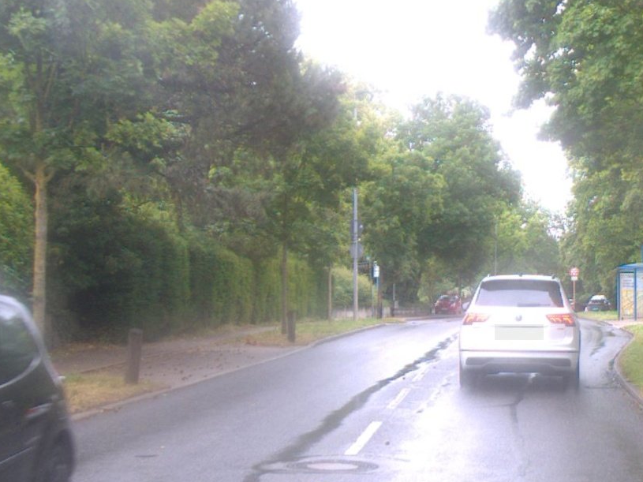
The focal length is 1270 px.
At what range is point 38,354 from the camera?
306 inches

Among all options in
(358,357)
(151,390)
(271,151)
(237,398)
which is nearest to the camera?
(237,398)

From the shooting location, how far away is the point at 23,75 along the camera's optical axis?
16.9 meters

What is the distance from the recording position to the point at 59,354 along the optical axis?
7.91 m

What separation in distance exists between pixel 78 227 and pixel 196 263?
27.5 ft

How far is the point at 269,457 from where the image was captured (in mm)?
11226

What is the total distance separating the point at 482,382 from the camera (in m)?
17.8

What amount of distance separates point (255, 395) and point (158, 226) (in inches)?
546

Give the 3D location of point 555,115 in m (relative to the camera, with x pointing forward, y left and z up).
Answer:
(23.16, -4.28, 2.20)

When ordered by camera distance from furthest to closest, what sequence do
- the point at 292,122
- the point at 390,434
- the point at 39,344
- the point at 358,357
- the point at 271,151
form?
the point at 271,151
the point at 358,357
the point at 292,122
the point at 390,434
the point at 39,344

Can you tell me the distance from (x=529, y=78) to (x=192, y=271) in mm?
11287

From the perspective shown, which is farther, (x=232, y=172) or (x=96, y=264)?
(x=232, y=172)

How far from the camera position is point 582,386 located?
59.0ft

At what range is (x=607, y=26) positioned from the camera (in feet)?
69.8

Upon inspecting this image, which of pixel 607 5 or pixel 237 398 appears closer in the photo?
pixel 237 398

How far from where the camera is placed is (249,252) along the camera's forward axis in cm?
4159

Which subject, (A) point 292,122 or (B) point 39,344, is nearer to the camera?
(B) point 39,344

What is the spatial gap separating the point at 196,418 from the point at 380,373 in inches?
285

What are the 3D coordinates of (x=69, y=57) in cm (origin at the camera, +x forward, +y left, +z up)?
(1623, 307, 214)

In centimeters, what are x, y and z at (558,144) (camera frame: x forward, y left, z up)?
(2541, -478, 186)

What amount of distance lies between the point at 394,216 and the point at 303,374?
34.3 m

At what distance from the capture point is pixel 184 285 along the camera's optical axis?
1248 inches

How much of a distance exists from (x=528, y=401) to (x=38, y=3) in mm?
7618
